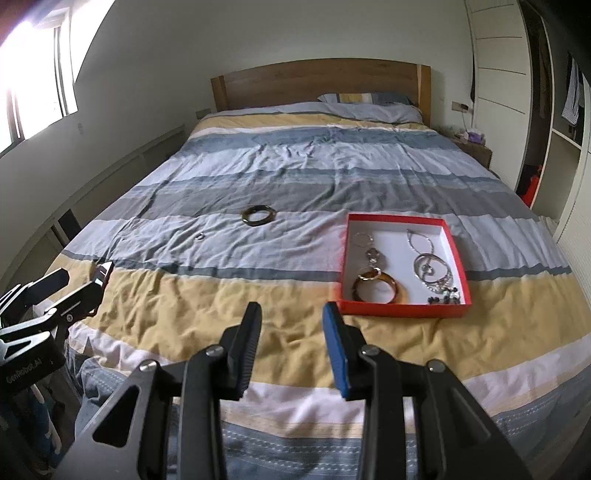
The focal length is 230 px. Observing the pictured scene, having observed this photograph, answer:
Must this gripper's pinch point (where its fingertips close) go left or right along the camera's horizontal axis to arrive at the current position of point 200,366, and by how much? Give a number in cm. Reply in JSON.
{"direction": "left", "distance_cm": 3.3}

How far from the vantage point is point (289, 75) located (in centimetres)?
143.7

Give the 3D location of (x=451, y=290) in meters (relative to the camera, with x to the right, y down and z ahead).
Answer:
(0.260, 0.069, 0.302)

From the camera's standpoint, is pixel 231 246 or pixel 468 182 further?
pixel 468 182

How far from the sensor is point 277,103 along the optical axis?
160.4 cm

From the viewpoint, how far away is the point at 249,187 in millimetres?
651

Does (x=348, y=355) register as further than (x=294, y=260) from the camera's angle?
No

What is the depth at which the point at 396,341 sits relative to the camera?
267 millimetres

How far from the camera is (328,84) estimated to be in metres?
1.44

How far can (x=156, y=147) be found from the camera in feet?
5.24

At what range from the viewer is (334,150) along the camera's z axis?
855 millimetres

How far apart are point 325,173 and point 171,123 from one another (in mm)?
1901

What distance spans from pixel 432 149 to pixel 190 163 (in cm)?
114.9

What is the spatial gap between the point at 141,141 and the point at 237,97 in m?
0.90

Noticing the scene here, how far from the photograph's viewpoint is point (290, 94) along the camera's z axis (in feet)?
5.05

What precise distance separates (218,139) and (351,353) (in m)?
1.43

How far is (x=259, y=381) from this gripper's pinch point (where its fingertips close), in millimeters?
182

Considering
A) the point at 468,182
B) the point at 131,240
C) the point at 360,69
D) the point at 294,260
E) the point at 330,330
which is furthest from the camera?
the point at 360,69

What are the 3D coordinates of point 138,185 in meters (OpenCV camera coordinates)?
(-0.726, -0.294, 0.860)

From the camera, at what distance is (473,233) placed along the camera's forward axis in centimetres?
38.9

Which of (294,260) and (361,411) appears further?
(294,260)

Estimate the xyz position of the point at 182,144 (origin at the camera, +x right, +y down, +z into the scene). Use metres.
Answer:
(-1.130, -1.066, 1.947)

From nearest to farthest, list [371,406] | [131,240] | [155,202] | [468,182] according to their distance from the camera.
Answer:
[371,406], [131,240], [468,182], [155,202]

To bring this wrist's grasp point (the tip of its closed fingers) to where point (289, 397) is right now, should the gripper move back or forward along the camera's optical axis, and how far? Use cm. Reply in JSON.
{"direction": "forward", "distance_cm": 10.4}

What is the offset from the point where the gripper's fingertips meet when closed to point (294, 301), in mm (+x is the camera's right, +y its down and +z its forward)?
(1, 44, 208)

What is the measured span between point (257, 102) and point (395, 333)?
196.0 cm

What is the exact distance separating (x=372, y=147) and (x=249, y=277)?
30.65 inches
